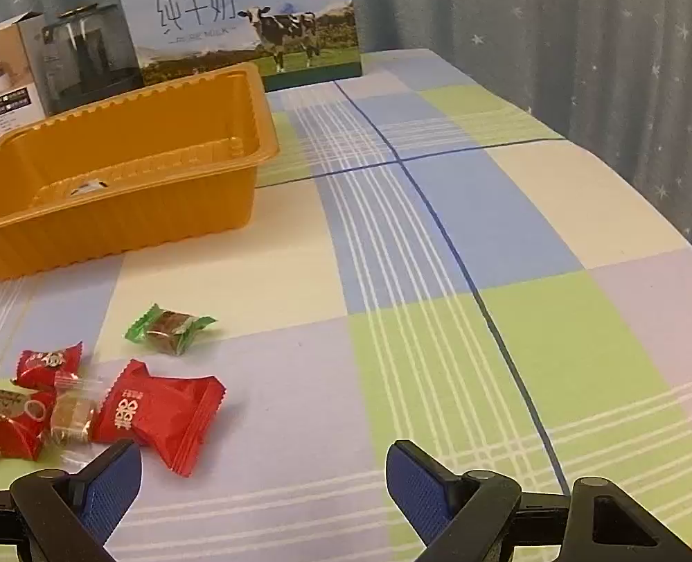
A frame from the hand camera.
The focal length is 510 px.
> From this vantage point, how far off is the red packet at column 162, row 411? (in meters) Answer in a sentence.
That's 0.203 metres.
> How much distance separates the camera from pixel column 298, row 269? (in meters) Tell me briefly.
0.315 metres from the camera.
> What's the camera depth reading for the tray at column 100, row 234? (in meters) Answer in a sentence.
The tray at column 100, row 234 sits about 0.327 metres away.
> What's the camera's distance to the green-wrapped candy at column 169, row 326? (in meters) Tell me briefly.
Maybe 0.260 metres.
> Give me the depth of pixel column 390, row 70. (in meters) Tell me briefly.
Estimated at 0.645 metres.
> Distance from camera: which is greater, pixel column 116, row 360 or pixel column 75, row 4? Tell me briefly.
Farther: pixel column 75, row 4
